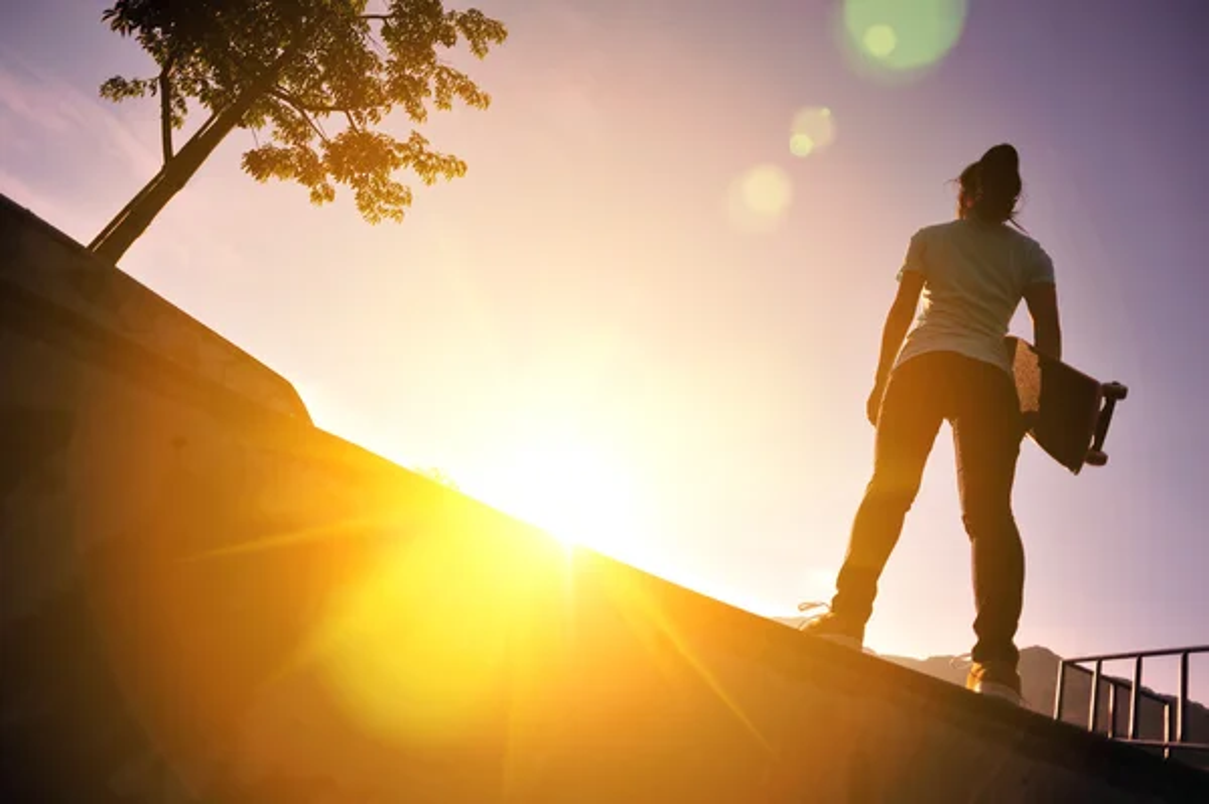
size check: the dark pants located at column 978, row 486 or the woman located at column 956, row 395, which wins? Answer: The woman
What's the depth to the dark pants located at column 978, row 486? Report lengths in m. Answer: 2.00 meters
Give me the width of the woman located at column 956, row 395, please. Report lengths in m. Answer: 0.43 meters
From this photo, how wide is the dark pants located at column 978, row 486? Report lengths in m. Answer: 0.41 meters
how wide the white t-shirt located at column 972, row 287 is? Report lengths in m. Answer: 0.38 meters
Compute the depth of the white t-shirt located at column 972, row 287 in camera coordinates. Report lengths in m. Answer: 2.23 meters
